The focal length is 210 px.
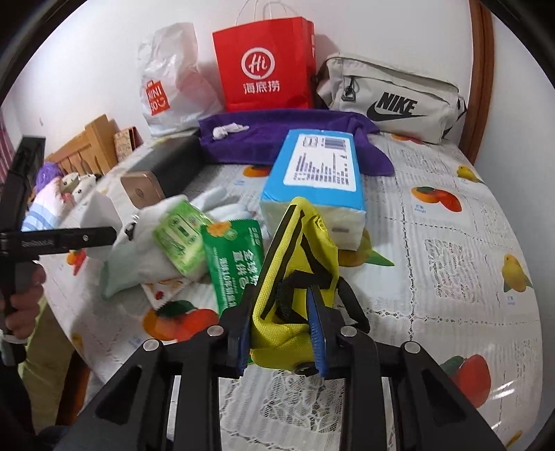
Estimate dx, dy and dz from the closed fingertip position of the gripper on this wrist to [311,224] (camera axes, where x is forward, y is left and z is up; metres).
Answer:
(0.015, -0.019, 0.044)

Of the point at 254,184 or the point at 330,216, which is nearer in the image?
the point at 330,216

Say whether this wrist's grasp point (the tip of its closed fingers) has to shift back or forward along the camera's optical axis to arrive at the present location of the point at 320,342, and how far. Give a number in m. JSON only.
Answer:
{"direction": "back", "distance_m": 0.052}

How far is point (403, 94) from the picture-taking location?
13.20 inches

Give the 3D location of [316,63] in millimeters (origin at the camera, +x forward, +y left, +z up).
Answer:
(434, -94, 467)

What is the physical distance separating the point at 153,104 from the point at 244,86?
0.850ft

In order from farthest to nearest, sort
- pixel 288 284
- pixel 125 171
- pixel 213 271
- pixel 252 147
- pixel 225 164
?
pixel 125 171 → pixel 225 164 → pixel 252 147 → pixel 213 271 → pixel 288 284

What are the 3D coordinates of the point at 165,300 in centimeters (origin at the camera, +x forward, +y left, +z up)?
(17.6, 11.1, -6.1)

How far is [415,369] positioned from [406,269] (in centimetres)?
14.6

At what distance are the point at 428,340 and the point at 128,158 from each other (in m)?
0.713

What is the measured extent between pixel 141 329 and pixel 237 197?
19.5 centimetres

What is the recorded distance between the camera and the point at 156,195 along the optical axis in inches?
9.72

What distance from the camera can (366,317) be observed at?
0.144 metres

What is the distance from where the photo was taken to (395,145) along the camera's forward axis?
366 millimetres

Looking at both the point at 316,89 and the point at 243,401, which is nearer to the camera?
the point at 243,401

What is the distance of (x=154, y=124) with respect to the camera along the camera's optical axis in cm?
50.0

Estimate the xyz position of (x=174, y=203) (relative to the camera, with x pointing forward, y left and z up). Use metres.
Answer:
(0.240, 0.133, 0.041)

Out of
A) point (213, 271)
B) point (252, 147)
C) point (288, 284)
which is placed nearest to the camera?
point (288, 284)

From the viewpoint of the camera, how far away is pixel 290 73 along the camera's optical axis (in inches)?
15.25

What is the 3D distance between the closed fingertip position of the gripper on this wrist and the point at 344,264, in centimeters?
8.4

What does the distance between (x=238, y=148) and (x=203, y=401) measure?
325mm

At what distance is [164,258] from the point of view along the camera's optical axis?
0.641ft

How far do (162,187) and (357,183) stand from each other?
24.0cm

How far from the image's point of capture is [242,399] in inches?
4.66

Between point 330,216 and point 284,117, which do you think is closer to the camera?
point 330,216

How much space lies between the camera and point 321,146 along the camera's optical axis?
0.226 meters

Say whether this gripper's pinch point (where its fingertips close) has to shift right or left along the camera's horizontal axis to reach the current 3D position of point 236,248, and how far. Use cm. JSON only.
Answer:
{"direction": "left", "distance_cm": 4.0}
